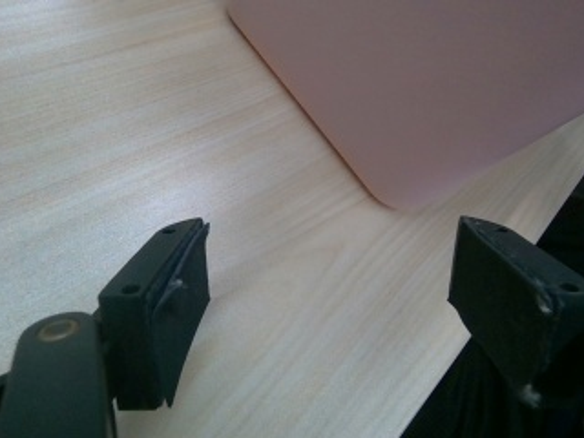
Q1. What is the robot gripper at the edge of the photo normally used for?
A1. It is normally used for grasping and moving objects.

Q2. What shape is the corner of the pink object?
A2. Slightly rounded

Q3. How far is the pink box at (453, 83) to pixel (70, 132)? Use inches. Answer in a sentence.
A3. The distance from the pink box at (453, 83) to pixel (70, 132) is 5.7 in.

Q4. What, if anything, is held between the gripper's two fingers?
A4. The gripper isn't holding anything between its fingers.

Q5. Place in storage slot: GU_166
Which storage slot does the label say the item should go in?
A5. The item should go in storage slot GU_166.

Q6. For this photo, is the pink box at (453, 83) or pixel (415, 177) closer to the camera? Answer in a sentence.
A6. Between the pink box at (453, 83) and pixel (415, 177), the one that comes first in depth is the pink box at (453, 83).

